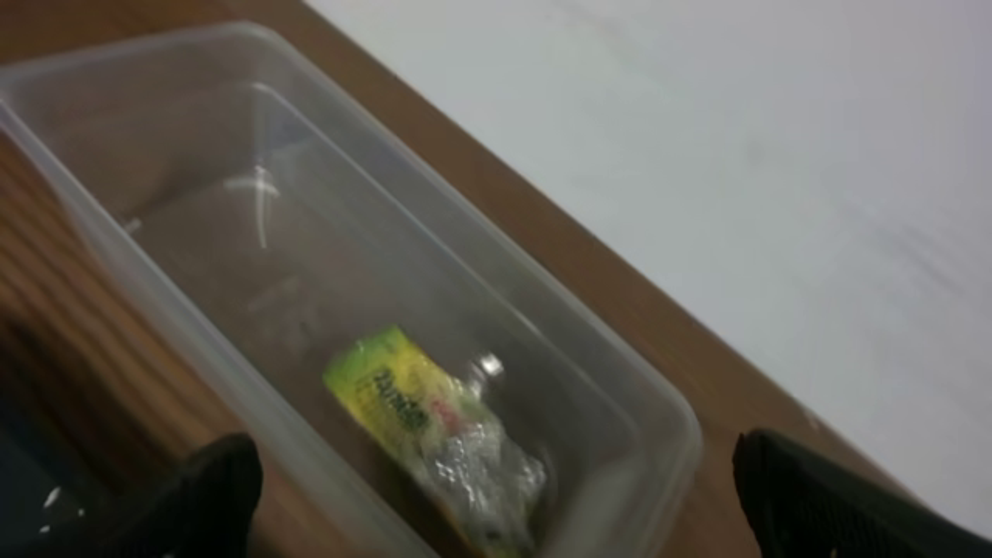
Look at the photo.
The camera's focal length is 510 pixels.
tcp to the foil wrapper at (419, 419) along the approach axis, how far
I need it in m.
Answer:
0.135m
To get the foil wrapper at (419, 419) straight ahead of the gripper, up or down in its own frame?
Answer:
down
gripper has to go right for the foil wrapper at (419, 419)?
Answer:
no
